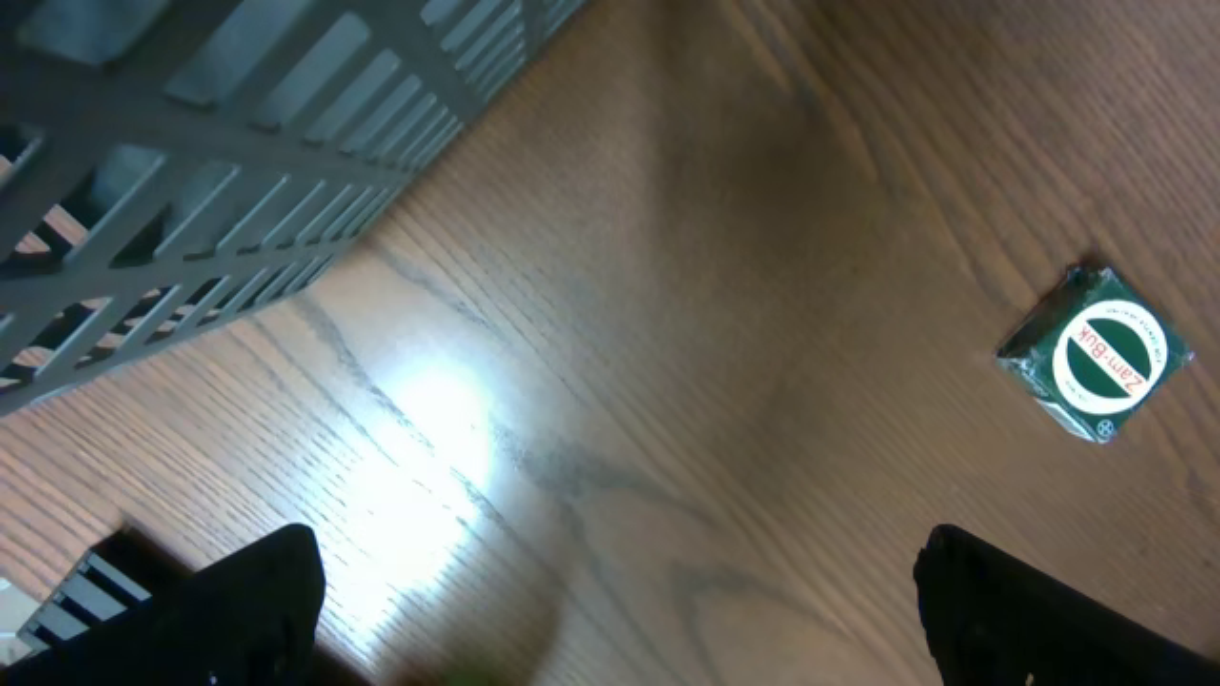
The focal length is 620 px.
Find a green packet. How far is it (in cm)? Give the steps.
Pixel: (1091, 351)
Opposite edges: (1041, 403), (1143, 301)
Size in the image = √((1143 − 1041)² + (403 − 301)²) = 144 px
Physical size ≈ 6.7 cm
Distance from the camera = focal length × physical size / size in the image = 620 × 6.7 / 144 = 28.8 cm
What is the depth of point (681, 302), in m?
0.309
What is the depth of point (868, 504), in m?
0.330
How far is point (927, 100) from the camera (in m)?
0.298
